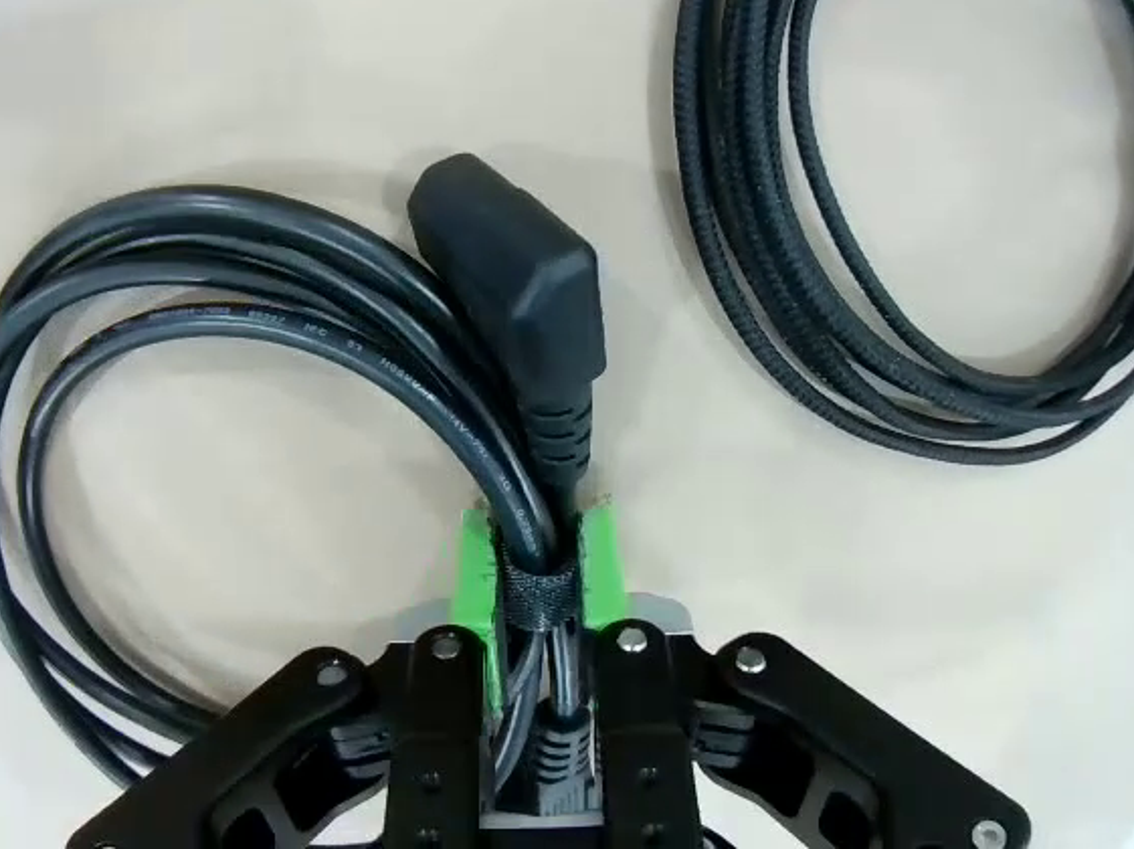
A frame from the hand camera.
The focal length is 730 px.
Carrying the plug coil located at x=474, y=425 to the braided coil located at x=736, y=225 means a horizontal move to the right in the frame.
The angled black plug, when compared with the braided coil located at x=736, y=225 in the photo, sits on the left.
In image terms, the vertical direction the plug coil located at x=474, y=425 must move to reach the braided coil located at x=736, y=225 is up.
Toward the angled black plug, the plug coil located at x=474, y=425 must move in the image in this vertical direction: up.
